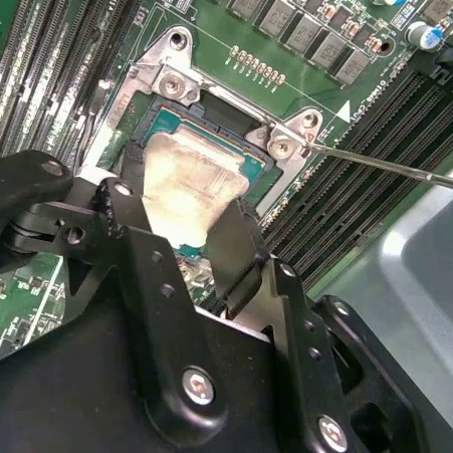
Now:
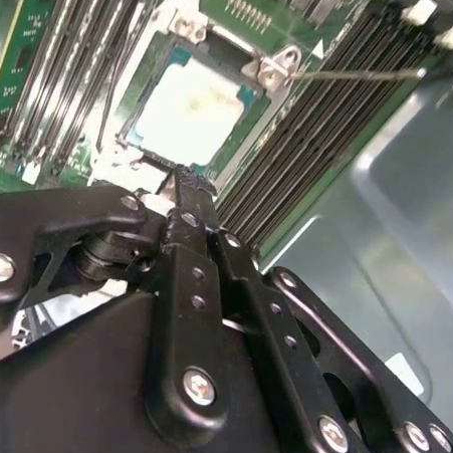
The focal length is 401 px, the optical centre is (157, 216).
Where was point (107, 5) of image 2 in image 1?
[72, 59]
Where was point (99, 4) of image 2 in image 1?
[61, 57]
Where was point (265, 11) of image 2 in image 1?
[277, 67]
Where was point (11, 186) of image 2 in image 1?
out of view
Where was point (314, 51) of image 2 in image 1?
[339, 114]
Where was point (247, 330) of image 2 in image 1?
on the gripper
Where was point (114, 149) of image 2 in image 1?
hidden
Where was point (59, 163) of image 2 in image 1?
hidden
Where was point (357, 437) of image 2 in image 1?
on the gripper
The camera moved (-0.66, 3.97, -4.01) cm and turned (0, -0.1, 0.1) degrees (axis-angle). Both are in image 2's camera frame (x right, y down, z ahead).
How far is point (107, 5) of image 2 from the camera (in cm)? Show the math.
In image 1: (72, 59)
Lens distortion: small
Without the rotation = (72, 59) rotated by (0, 0.1, -0.1) degrees = (72, 59)
Shift in y = 59 - 5 = 54 px
Pixels from centre = 59 - 216 = -157 px
Depth = (focal length * move down - pixels from centre * move ahead) / shift = (401 * 3.97 - (-157) * (-4.01)) / 54 = (1591.97 - 629.57) / 54 = 962.4 / 54 = 17.8 cm
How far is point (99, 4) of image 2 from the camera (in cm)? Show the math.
In image 1: (61, 57)
Lens distortion: small
Without the rotation = (61, 57) rotated by (0, 0.1, -0.1) degrees = (61, 57)
Shift in y = 57 - 4 = 53 px
Pixels from centre = 57 - 216 = -159 px
Depth = (focal length * move down - pixels from centre * move ahead) / shift = (401 * 3.97 - (-159) * (-4.01)) / 53 = (1591.97 - 637.59) / 53 = 954.38 / 53 = 18.0 cm
